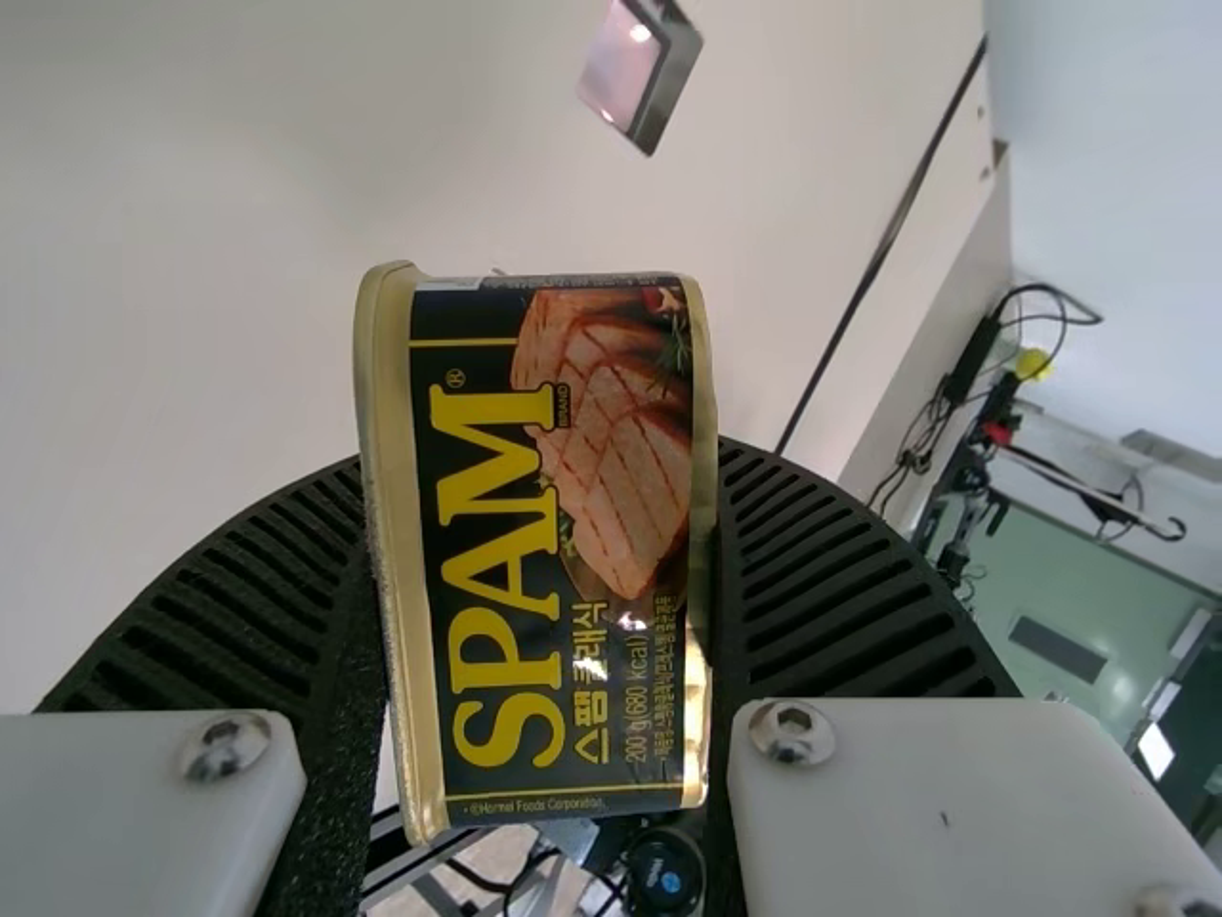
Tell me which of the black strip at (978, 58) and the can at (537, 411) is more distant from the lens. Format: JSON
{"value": "black strip"}
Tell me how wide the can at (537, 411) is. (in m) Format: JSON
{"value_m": 0.05}
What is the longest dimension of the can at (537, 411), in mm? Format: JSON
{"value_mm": 81}
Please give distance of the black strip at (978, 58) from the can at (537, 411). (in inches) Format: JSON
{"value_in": 26}
